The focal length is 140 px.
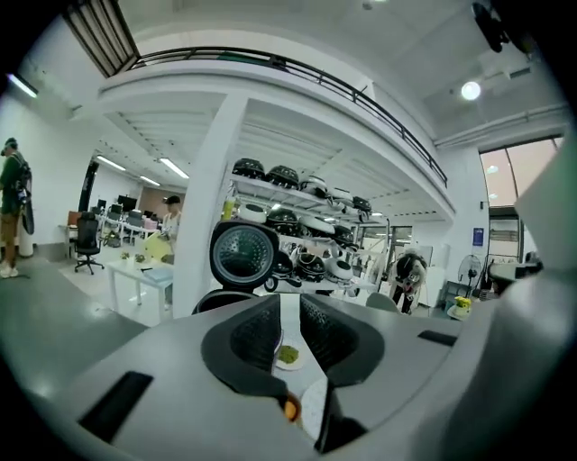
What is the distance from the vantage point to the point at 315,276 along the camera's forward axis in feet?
4.46

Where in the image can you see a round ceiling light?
(468,90)

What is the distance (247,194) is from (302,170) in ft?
5.61

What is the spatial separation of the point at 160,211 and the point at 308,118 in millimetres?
5917

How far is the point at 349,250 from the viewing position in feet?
4.56

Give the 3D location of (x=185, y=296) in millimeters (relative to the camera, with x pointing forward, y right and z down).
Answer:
(875, -817, 535)

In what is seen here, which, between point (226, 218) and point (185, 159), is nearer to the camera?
point (226, 218)

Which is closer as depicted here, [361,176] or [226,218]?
[226,218]

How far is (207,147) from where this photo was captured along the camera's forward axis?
900 millimetres

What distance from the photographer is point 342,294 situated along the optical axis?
207.5 centimetres

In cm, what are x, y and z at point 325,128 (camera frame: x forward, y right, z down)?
(126.1, 41.6, -111.4)

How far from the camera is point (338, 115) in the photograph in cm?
121.9

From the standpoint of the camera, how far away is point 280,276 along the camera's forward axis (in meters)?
1.25

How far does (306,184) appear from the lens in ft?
4.33

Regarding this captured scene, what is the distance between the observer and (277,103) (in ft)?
3.42

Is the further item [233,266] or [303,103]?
[303,103]

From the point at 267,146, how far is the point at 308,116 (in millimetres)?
1245

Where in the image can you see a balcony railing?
(297, 73)

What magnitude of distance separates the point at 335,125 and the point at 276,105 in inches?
25.72
